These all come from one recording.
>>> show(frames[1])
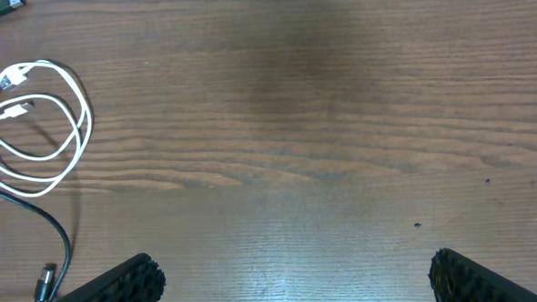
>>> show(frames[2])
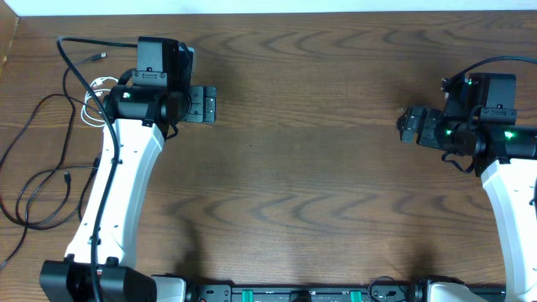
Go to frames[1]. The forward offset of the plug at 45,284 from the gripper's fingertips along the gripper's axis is fourteen centimetres.
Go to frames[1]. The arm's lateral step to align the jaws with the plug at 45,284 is twenty-five centimetres left.
